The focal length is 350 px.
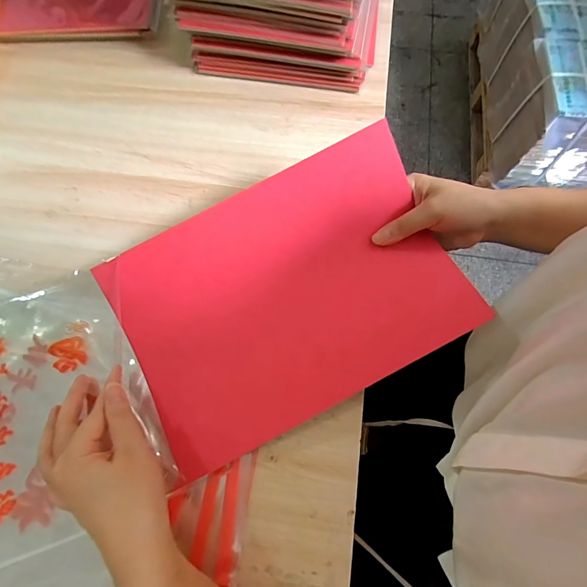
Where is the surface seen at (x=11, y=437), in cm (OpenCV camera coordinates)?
(-24.5, 12.5, 30.4)

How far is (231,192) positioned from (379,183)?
0.545 ft

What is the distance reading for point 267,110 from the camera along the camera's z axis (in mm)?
432

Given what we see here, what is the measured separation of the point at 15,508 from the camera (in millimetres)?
284

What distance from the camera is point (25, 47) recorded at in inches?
18.64

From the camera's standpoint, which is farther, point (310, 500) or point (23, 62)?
point (23, 62)

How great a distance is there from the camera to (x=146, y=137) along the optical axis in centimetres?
41.9

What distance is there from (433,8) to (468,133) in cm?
94.6

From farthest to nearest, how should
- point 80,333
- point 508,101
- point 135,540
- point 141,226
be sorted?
point 508,101, point 141,226, point 80,333, point 135,540

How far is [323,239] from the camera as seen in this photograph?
33.1 cm

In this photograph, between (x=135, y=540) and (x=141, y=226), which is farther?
(x=141, y=226)

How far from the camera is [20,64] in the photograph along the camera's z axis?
464mm

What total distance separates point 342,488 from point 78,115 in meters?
0.52

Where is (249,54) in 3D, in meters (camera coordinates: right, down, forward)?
(-0.053, -0.292, 0.426)

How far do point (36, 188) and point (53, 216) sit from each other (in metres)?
0.05

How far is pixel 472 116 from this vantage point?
1421mm

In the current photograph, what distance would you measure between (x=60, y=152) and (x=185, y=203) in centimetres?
17.3

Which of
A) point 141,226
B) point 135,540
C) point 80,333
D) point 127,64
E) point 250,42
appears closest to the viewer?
point 135,540

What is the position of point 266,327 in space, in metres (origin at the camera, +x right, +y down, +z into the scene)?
(-0.025, 0.031, 0.319)

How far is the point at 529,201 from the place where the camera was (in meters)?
0.31

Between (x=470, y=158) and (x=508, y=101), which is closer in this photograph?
(x=508, y=101)

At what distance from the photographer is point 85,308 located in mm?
344

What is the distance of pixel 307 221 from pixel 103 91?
345 mm
